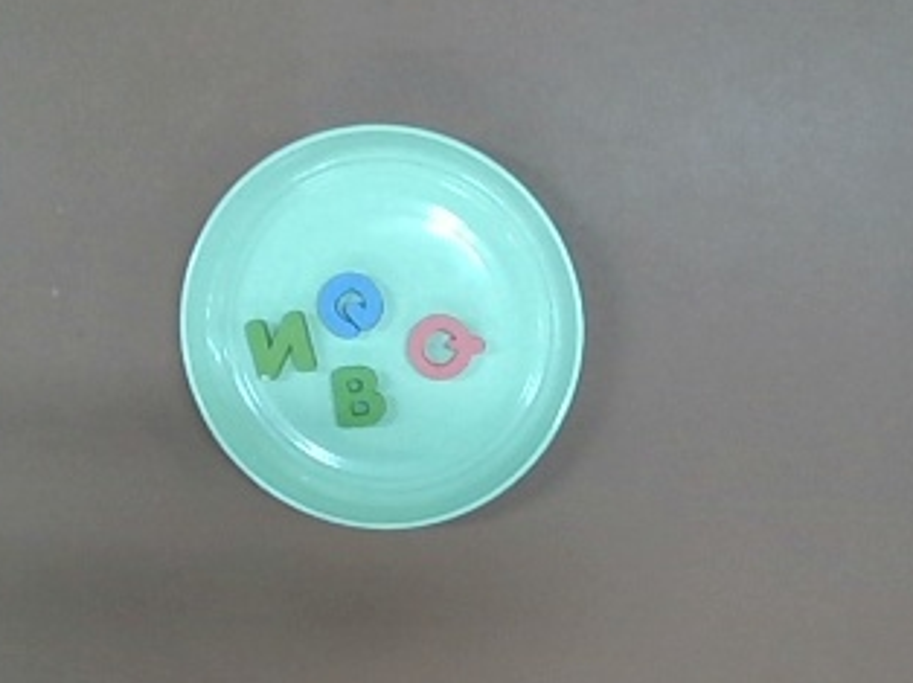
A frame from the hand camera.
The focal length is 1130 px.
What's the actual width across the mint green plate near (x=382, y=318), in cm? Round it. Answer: My estimate is 20 cm.
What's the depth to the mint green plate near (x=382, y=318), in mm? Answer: Close to 572 mm.
